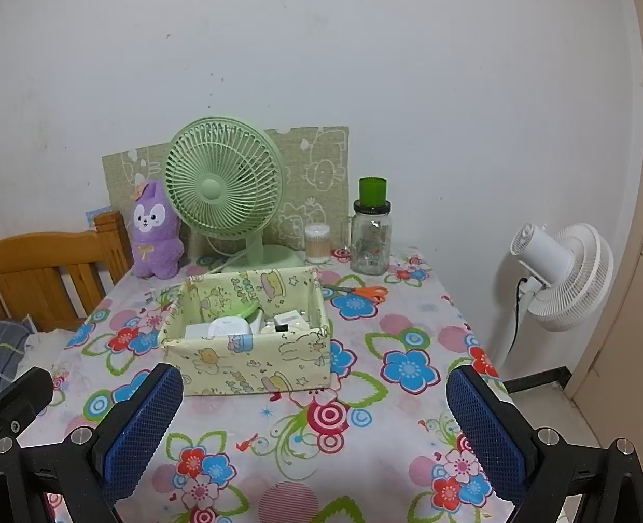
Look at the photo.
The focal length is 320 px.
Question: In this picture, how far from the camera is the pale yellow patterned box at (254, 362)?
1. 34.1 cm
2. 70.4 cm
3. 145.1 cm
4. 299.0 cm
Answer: 1

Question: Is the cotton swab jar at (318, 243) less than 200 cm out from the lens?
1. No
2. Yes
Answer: 2

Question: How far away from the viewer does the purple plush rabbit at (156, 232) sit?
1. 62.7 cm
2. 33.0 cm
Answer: 1

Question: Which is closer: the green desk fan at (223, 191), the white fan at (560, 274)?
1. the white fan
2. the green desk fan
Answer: 2

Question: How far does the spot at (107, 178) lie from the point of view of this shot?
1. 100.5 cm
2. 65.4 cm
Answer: 2

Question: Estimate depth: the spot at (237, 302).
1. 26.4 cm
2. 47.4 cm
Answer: 2

